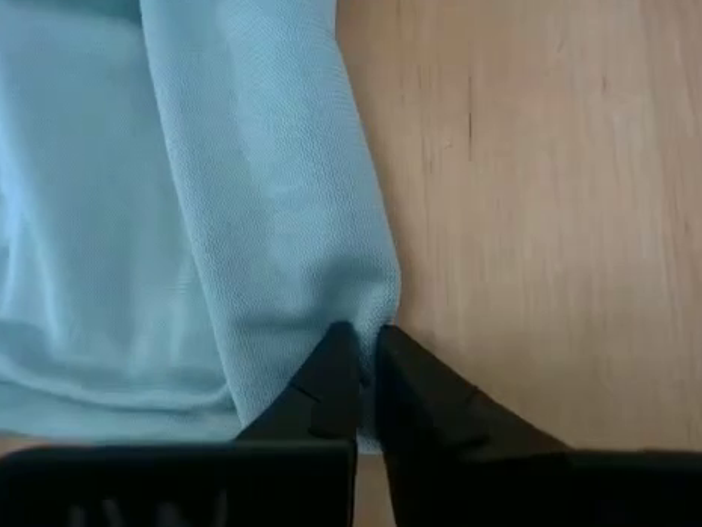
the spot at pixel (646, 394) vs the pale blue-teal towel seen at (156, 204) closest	The spot at pixel (646, 394)
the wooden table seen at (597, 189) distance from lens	95 millimeters
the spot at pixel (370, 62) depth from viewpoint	113 millimeters
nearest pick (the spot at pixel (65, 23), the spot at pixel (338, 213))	The spot at pixel (338, 213)
